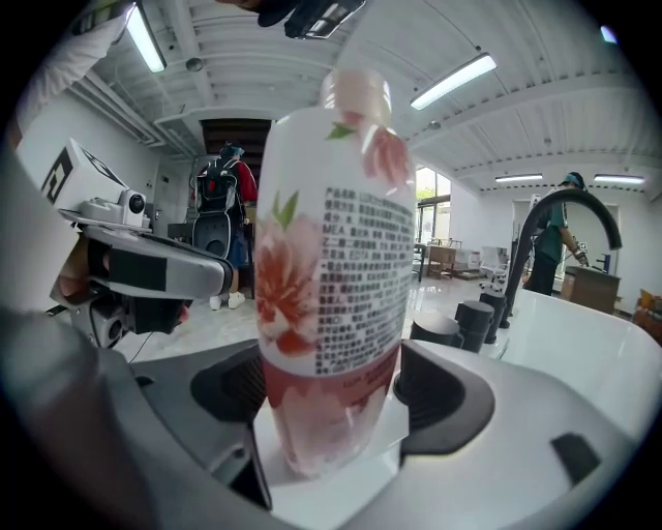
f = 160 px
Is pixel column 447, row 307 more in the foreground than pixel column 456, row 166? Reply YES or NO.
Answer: YES
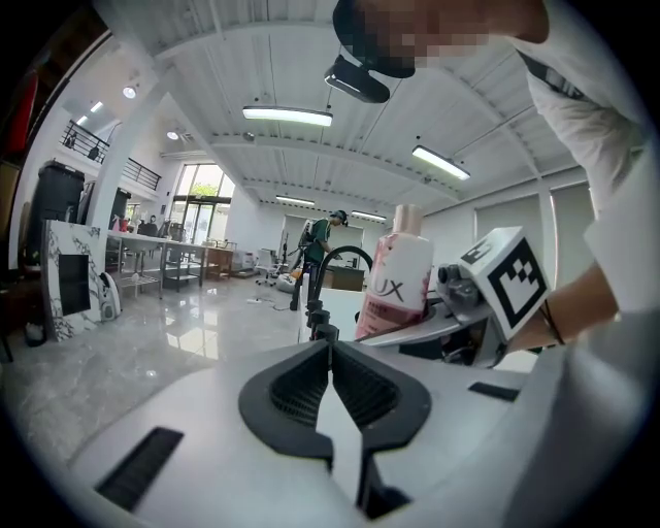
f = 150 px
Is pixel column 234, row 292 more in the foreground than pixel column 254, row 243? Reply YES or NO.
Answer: YES
